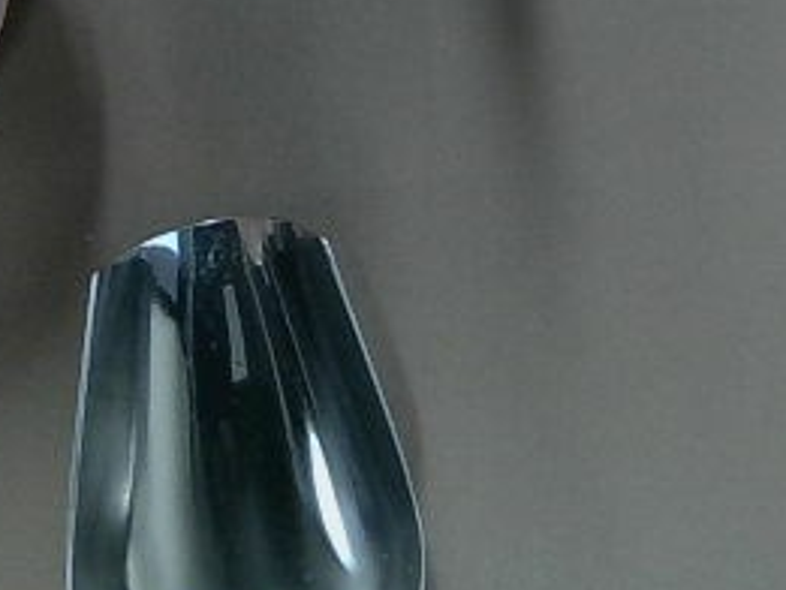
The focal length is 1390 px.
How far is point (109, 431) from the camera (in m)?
0.390
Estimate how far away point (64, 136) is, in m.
0.426
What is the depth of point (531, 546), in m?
0.404
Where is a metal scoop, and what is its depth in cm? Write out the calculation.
Position in the image: (245, 525)
Edges: (67, 567), (423, 567)
Span in the image = 423 - 67 = 356 px
Real span ≈ 9.7 cm
Distance from the camera = focal length × real span / span in the image = 1390 × 9.7 / 356 = 37.9 cm
